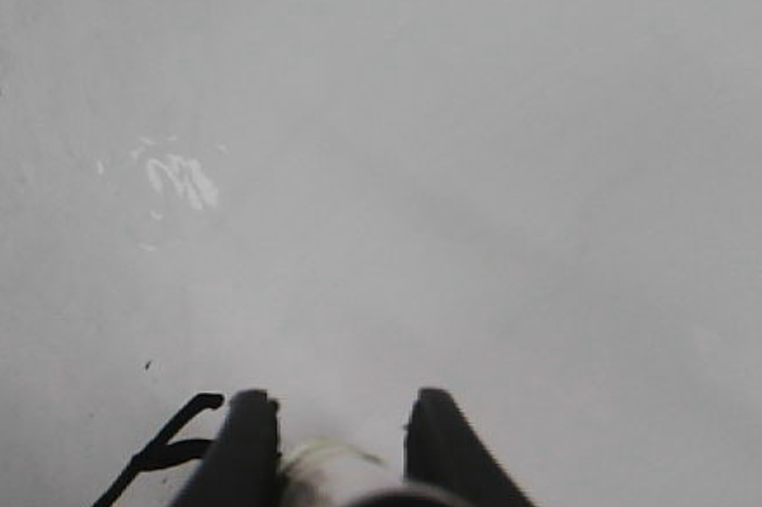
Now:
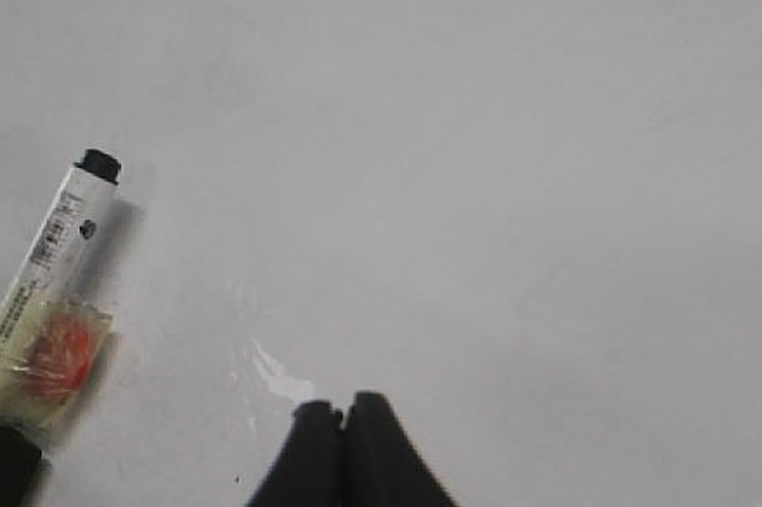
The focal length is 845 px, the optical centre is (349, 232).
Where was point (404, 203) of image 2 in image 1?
[442, 12]
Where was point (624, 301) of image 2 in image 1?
[751, 219]
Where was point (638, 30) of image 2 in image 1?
out of view
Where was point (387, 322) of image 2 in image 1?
[390, 184]
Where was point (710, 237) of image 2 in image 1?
out of view
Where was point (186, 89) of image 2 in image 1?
out of view
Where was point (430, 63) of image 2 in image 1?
out of view
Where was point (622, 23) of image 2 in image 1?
out of view
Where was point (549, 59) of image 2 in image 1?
out of view
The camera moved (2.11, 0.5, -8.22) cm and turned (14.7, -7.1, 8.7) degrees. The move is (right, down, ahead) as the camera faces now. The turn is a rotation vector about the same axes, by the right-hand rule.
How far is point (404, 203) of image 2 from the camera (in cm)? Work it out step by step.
In image 1: (442, 12)
Lens distortion: small
With the camera's turn undone = (442, 12) rotated by (-14.7, 7.1, -8.7) degrees = (527, 212)
Shift in x = 527 - 404 = 123 px
Pixels from centre = 527 - 349 = 178 px
Depth = (focal length * move right - pixels from centre * move ahead) / shift = (845 * 2.11 - 178 * (-8.22)) / 123 = (1782.95 - (-1463.16)) / 123 = 3246.11 / 123 = 26.4 cm
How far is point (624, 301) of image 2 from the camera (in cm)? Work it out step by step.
In image 1: (751, 219)
Lens distortion: small
With the camera's turn undone = (751, 219) rotated by (-14.7, 7.1, -8.7) degrees = (908, 370)
Shift in x = 908 - 624 = 284 px
Pixels from centre = 908 - 349 = 559 px
Depth = (focal length * move right - pixels from centre * move ahead) / shift = (845 * 2.11 - 559 * (-8.22)) / 284 = (1782.95 - (-4594.98)) / 284 = 6377.93 / 284 = 22.5 cm
